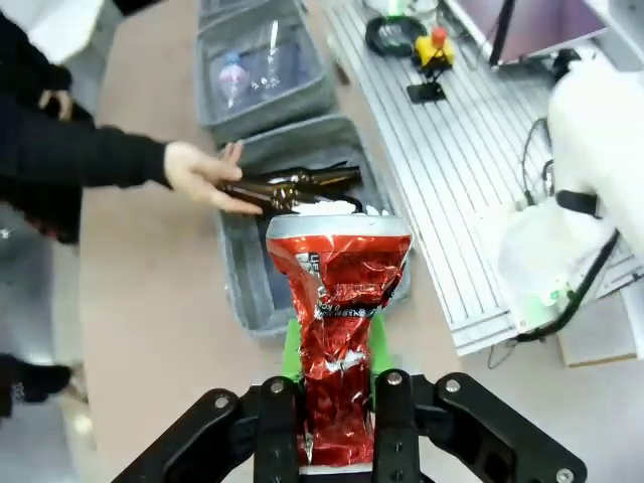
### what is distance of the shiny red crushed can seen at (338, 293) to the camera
It's about 0.106 m away.

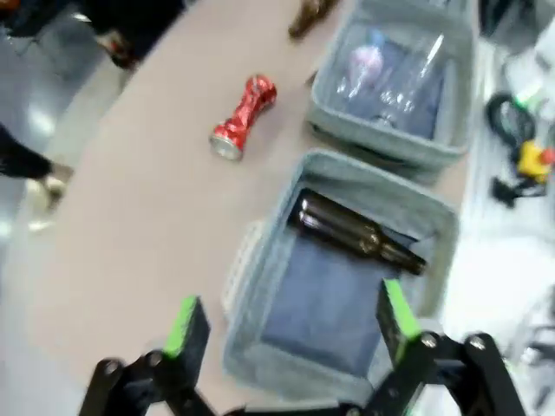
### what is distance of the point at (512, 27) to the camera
It's about 1.625 m away.

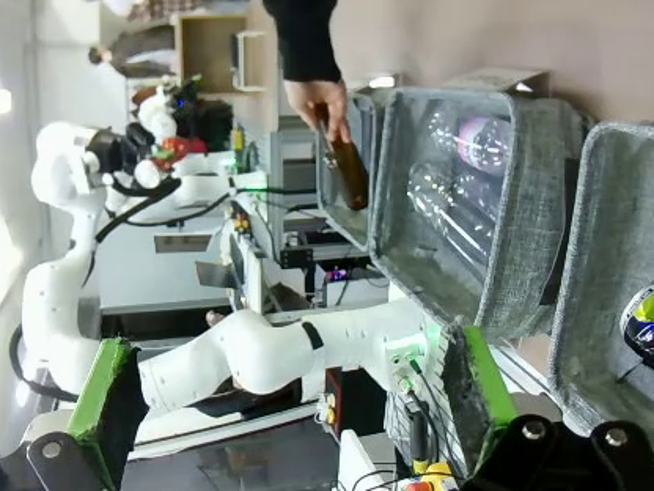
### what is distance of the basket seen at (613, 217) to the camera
It's about 0.407 m away.

